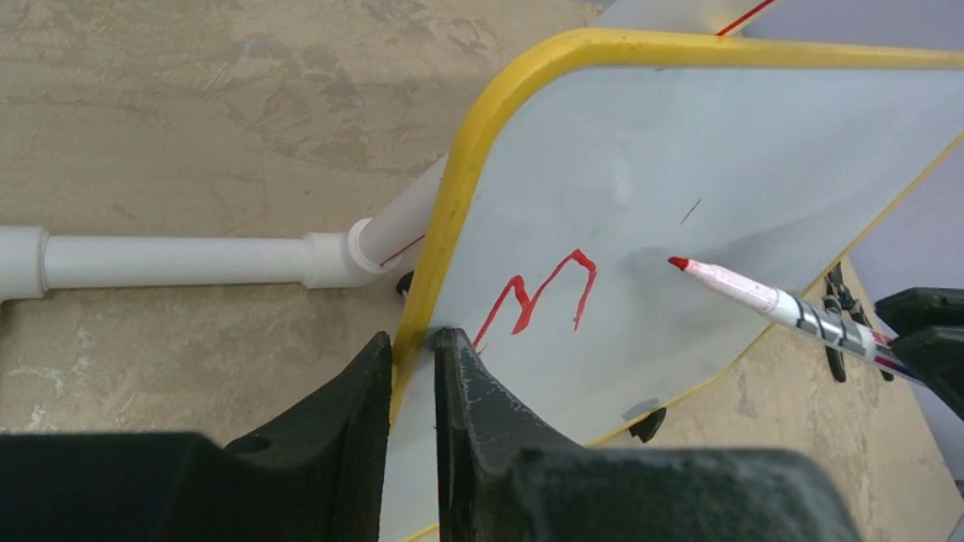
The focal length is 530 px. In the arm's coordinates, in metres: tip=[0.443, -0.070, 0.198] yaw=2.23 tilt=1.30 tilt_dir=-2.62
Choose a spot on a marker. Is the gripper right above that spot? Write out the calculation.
Marker: pixel (792, 313)
Going straight down, the gripper lands at: (421, 337)
Offset right in the picture ≈ 0.106 m
Offset up in the picture ≈ 0.011 m
Picture right, in the arm's axes = (cos(yaw), sin(yaw)) = (cos(2.23), sin(2.23)) = (-0.612, 0.790)
Picture up, in the arm's axes = (-sin(yaw), cos(yaw)) = (-0.790, -0.612)
Move = offset right × picture right + offset up × picture up = 0.106 × (-0.612, 0.790) + 0.011 × (-0.790, -0.612) = (-0.074, 0.077) m
Goal = tip + move = (0.443, -0.070) + (-0.074, 0.077) = (0.369, 0.007) m
Distance to move = √((-0.074)² + 0.077²) = 0.107 m
Lined up (within 0.02 m)? 0.107 ≥ 0.02, so no
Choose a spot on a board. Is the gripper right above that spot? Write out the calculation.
Board: pixel (719, 150)
Going straight down, the gripper lands at: (421, 337)
Offset right in the picture ≈ 0.071 m
Offset up in the picture ≈ 0.054 m
Picture right, in the arm's axes = (cos(yaw), sin(yaw)) = (cos(2.23), sin(2.23)) = (-0.612, 0.790)
Picture up, in the arm's axes = (-sin(yaw), cos(yaw)) = (-0.790, -0.612)
Move = offset right × picture right + offset up × picture up = 0.071 × (-0.612, 0.790) + 0.054 × (-0.790, -0.612) = (-0.086, 0.023) m
Goal = tip + move = (0.443, -0.070) + (-0.086, 0.023) = (0.357, -0.047) m
Distance to move = √((-0.086)² + 0.023²) = 0.089 m
Lined up (within 0.02 m)? 0.089 ≥ 0.02, so no
